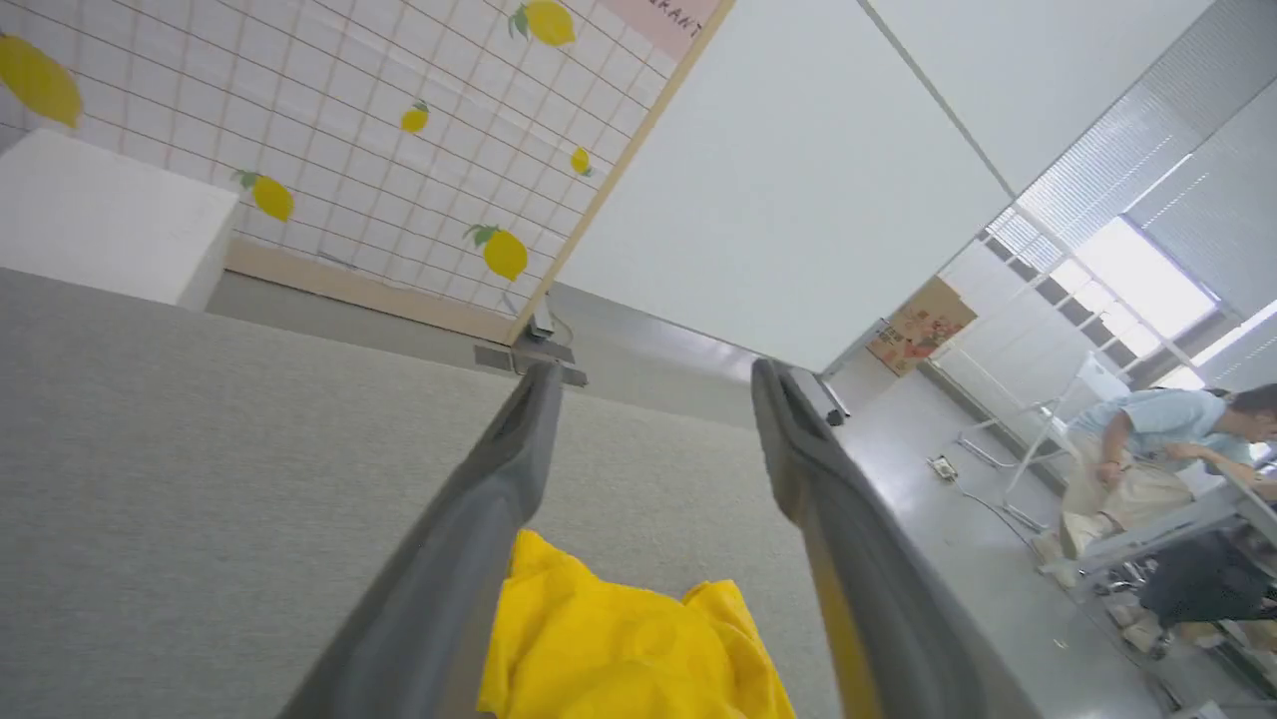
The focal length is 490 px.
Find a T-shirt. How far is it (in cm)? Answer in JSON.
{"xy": [1172, 415], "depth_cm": 172.6}
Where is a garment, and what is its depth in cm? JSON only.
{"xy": [675, 650], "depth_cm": 29.1}
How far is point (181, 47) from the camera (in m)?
0.535
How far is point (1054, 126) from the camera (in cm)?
121.8
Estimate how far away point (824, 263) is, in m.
1.361
